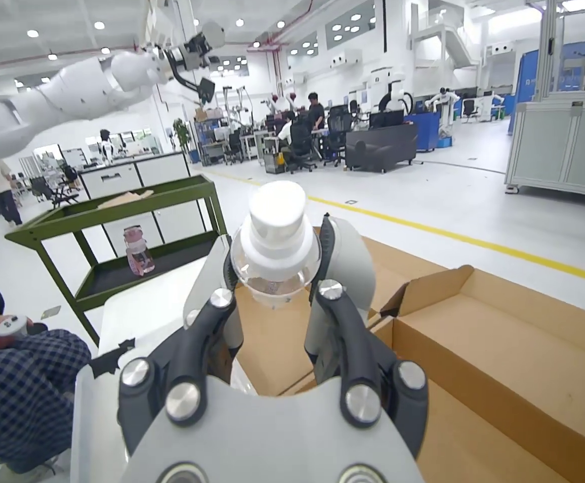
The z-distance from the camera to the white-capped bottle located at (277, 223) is 0.08 m.
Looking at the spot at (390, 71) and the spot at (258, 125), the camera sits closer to the spot at (390, 71).
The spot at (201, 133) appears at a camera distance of 5.65 m.
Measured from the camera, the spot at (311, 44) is 5.55 m away.
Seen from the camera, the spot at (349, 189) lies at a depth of 2.89 m.
